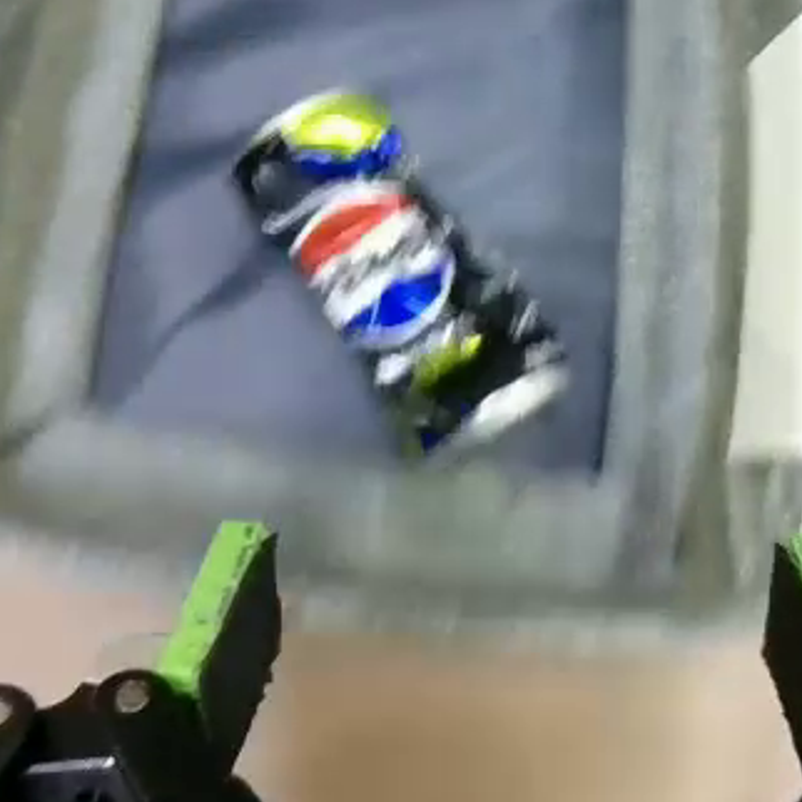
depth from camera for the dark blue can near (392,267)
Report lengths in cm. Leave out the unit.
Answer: 24.9
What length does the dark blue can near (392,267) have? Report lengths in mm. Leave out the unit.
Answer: 108
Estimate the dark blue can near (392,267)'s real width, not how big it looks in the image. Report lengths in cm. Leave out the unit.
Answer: 4.7
